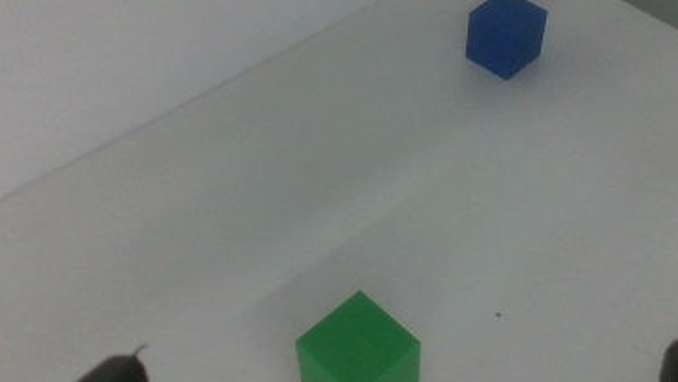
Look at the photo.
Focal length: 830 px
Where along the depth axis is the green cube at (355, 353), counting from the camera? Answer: Approximately 45.9 cm
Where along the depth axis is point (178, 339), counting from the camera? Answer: Approximately 60.3 cm
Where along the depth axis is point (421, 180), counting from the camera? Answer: Approximately 69.4 cm
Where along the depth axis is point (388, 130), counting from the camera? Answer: Approximately 73.8 cm
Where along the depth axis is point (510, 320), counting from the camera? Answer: Approximately 59.1 cm
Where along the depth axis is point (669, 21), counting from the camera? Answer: Approximately 97.1 cm
